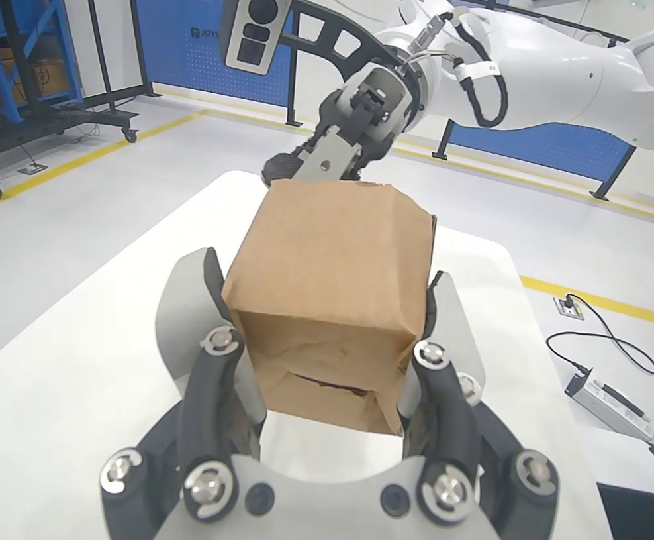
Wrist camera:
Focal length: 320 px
Q1. Can you tell how far point [112, 97] is from the camera? A rough figure will do.
A1. 2570 mm

Q2. How far away does point [59, 526] sit from the point where this was shot? A rough figure will do.
A2. 198 mm

Q3. In terms of depth, which comes first from the camera: point [117, 354] or point [224, 289]?
A3. point [224, 289]

Q4. How far does the camera sit from point [157, 11]? A rough figure will do.
A4. 2652 mm

Q5. When you look at this photo, can you tell me which of the two, point [208, 24] or point [81, 313], is positioned farther away from the camera that took it?
A5. point [208, 24]

Q6. How far off is point [59, 526] from point [81, 313]? A rough figure will do.
A6. 208 mm

